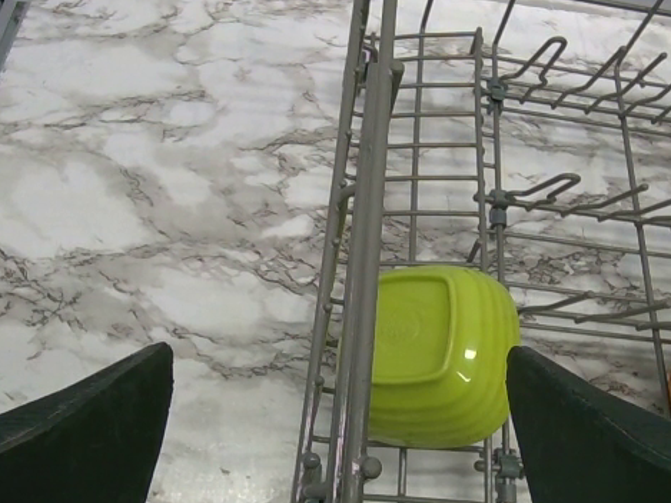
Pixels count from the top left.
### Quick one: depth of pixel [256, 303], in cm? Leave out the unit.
39.2

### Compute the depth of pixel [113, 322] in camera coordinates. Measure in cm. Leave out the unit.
37.8

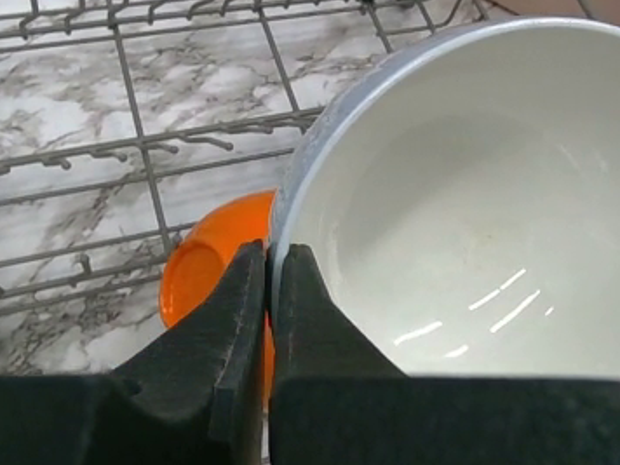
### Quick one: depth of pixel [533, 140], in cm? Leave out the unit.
17.9

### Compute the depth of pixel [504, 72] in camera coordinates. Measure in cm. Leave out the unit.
15.8

